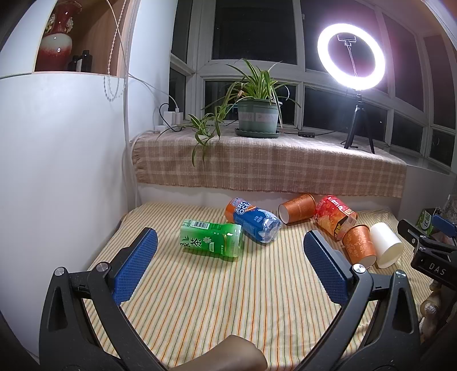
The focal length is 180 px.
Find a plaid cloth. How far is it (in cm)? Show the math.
Pixel: (268, 165)
Endpoints: (267, 191), (271, 139)
Size in the image = √((271 − 267)² + (191 − 139)²) = 52 px
True size ≈ 14.1 cm
Depth = focal length × true size ÷ size in the image = 180 × 14.1 ÷ 52 = 48.8 cm
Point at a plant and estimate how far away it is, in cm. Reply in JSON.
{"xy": [257, 88], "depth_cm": 48.1}
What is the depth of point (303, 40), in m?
0.85
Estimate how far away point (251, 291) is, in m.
0.25
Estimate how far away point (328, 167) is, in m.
0.43
